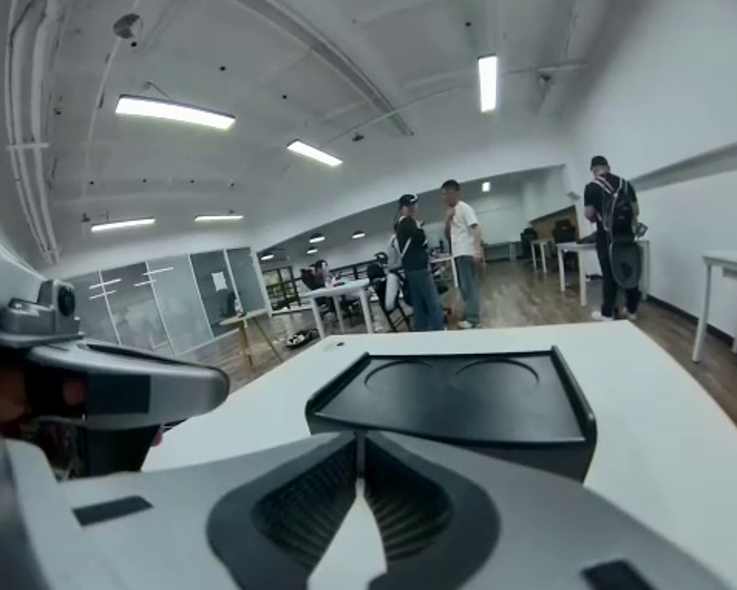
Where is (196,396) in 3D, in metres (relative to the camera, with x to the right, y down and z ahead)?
(-0.088, 0.050, 0.096)

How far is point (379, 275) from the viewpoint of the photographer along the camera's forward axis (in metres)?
2.790

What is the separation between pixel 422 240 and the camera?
2306 millimetres

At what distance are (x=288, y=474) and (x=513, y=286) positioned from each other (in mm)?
4571

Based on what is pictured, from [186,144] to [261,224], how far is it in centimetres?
308.6

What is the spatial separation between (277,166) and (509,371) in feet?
17.297

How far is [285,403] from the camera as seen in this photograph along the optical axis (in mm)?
369

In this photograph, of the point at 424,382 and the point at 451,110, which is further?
the point at 451,110

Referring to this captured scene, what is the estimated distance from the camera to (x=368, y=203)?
468.9 centimetres

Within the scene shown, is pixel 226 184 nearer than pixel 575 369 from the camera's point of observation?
No

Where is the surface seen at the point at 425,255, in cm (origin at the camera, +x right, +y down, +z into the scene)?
(57.9, -40.3, 233.9)

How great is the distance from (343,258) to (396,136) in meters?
2.919

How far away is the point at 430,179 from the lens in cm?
416.5

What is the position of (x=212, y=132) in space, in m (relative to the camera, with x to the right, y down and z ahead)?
(-2.213, -2.416, 2.665)

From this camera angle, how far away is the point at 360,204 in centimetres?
474.9

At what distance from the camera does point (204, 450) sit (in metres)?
0.258

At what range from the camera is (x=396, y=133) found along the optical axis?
4028mm

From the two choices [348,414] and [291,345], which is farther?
[291,345]

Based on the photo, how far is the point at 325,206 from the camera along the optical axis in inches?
196.92

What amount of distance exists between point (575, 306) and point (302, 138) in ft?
15.668

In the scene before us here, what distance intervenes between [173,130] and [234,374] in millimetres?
3433

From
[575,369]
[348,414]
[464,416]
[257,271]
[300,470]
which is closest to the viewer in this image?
[300,470]

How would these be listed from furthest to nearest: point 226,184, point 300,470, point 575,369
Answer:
point 226,184, point 575,369, point 300,470
